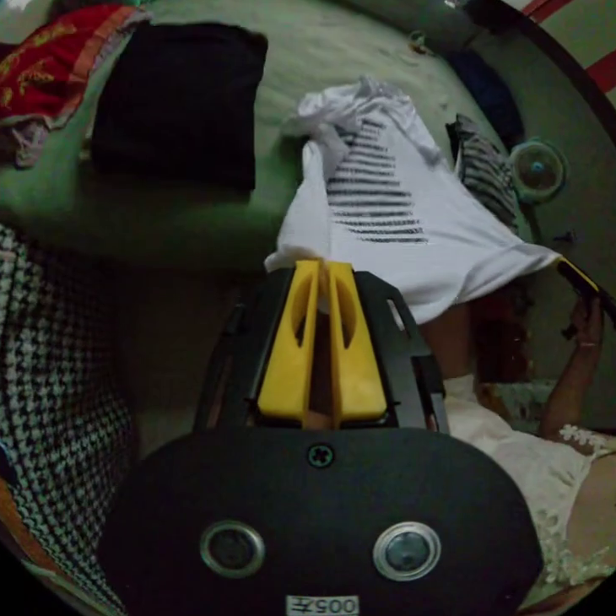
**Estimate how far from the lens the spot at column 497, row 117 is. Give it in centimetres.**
81.6 centimetres

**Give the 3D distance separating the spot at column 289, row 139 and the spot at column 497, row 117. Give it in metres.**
1.461 metres

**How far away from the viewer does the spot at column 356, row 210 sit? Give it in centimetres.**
41.8 centimetres

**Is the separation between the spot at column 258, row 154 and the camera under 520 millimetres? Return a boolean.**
true

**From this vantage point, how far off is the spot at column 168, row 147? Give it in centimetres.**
26.3 centimetres

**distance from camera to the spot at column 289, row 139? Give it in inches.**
15.5 inches

